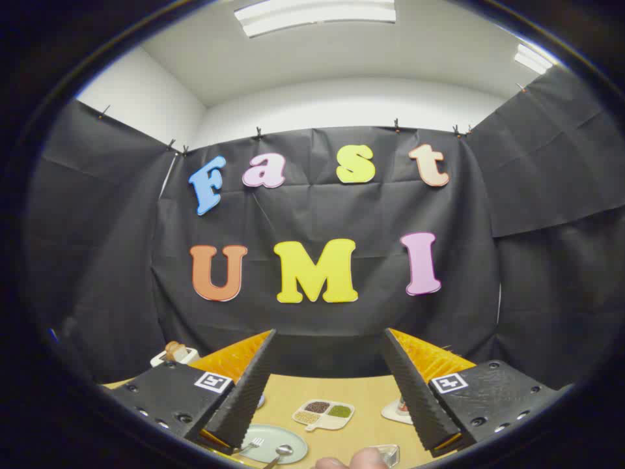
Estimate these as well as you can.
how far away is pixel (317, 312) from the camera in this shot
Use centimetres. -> It's roughly 81.1 centimetres from the lens.
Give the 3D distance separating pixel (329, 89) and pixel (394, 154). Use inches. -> That's roughly 34.0 inches.
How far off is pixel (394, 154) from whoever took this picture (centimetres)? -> Its depth is about 91.3 centimetres.
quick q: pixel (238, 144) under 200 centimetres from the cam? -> yes
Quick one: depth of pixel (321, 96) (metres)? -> Pixel (321, 96) sits about 1.167 metres away.
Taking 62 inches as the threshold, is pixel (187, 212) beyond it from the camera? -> no
